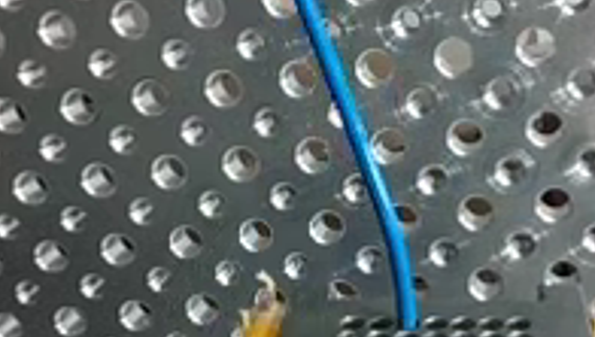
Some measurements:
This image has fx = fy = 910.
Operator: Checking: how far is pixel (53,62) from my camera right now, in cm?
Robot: 25 cm or so.
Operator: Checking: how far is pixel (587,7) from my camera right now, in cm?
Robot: 21 cm or so.
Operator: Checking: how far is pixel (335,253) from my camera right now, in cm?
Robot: 24 cm or so.
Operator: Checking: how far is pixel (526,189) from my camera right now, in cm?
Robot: 23 cm or so.
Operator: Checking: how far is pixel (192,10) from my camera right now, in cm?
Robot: 24 cm or so.
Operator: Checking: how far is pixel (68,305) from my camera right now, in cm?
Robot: 27 cm or so.
